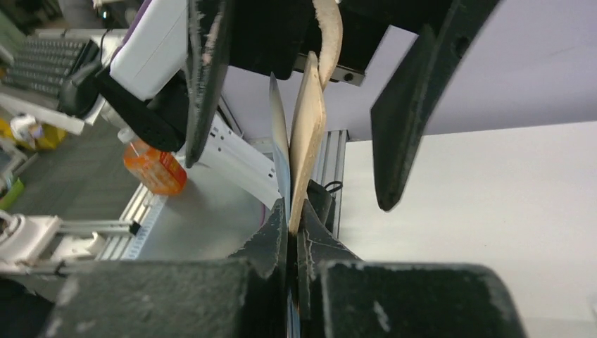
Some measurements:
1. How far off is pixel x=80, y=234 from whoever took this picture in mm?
794 mm.
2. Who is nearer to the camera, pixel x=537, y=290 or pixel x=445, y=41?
Pixel x=445, y=41.
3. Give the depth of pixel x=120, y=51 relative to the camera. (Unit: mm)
323 mm.
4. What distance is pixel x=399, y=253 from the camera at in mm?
541 mm.
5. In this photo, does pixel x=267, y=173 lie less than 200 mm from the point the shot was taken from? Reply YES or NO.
NO.
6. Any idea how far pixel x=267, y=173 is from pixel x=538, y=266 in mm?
441 mm.
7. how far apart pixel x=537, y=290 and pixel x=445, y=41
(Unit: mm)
489 mm.
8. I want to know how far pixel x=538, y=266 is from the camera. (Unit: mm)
466 mm.
